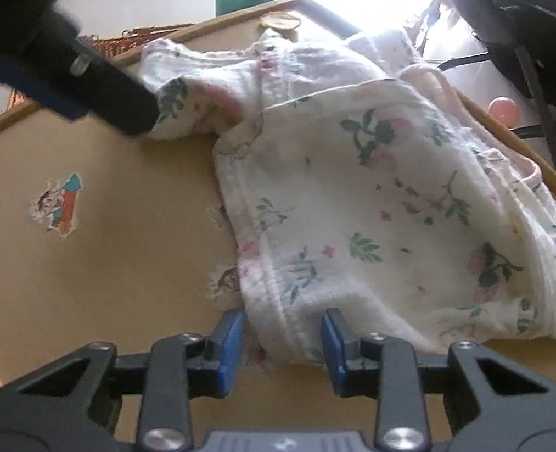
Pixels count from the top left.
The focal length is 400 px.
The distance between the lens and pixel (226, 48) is 290 mm.
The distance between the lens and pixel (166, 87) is 207 mm.
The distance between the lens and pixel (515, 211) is 170 mm.
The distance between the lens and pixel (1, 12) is 70 mm.
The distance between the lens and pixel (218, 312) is 179 mm.
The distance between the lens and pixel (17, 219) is 186 mm.
